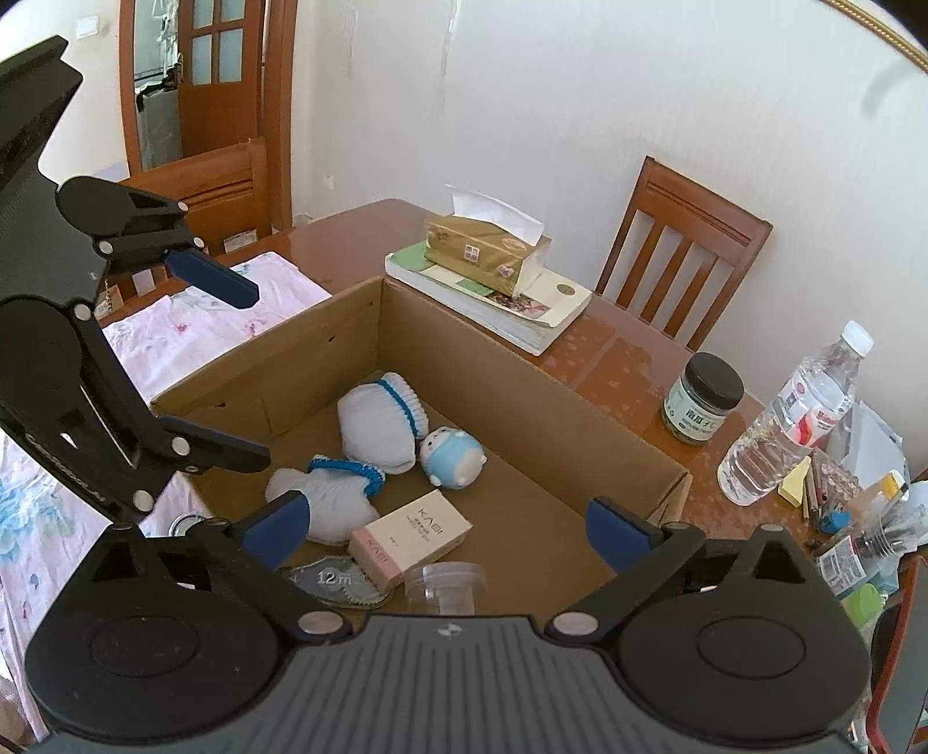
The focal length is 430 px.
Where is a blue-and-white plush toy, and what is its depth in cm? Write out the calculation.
Position in the image: (452, 459)
Edges: (435, 430), (468, 484)
Span in the image = √((468 − 435)² + (484 − 430)²) = 63 px
Actual span ≈ 4.8 cm
Distance = focal length × actual span ÷ span in the image = 430 × 4.8 ÷ 63 = 32.8 cm
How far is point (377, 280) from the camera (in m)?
0.342
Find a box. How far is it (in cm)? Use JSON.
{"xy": [478, 250], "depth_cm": 49.0}
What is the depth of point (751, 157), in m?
0.756
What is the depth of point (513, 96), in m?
1.085
